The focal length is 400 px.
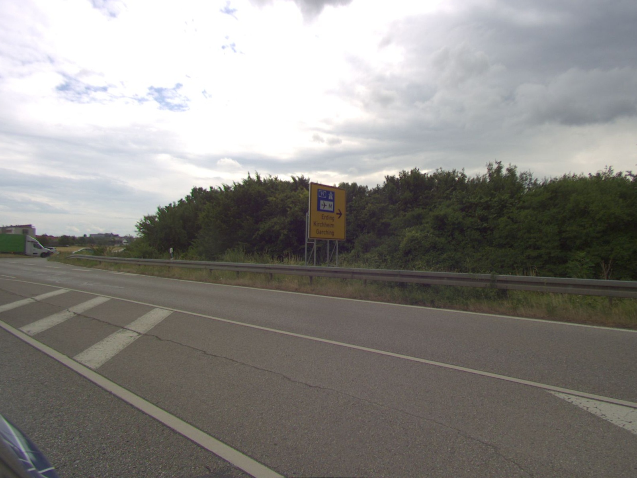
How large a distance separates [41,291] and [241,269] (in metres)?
6.51

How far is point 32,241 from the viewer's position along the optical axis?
58.1m

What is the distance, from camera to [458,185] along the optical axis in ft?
78.6

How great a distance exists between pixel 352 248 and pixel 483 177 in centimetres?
902

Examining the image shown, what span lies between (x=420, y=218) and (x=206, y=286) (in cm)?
1227

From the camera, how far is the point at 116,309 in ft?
30.8

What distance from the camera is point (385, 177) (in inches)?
1042

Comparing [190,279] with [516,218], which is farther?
[516,218]

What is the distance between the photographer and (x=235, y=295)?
1161cm

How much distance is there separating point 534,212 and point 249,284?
500 inches

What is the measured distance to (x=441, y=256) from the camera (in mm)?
19140

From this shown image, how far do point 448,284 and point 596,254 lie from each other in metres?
9.73

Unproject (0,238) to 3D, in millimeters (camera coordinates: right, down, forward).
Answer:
(-43644, -17, 55728)

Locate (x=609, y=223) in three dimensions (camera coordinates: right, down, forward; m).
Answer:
(11.99, -0.63, 16.06)

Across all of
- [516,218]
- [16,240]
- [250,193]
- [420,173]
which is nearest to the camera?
[516,218]

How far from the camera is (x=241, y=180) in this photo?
1253 inches

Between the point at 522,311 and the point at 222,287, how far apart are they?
31.8 ft

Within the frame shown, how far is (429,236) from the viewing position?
19864 mm

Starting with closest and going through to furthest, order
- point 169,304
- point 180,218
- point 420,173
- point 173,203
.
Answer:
1. point 169,304
2. point 420,173
3. point 180,218
4. point 173,203

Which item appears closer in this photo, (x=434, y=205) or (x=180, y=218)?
(x=434, y=205)

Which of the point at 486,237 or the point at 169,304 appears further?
the point at 486,237

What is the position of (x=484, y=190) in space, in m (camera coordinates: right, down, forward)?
(10.10, -2.86, 23.94)

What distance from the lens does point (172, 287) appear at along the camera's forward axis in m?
14.4
